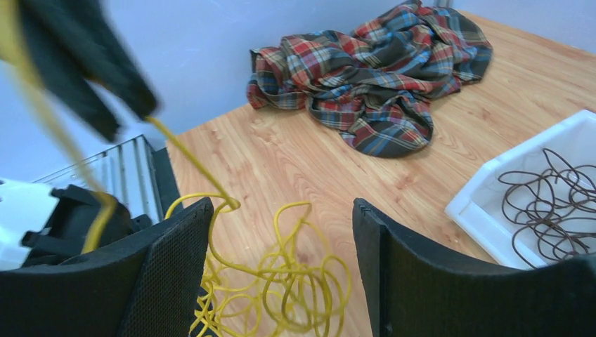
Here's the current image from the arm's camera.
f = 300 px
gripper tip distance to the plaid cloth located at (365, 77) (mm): 358
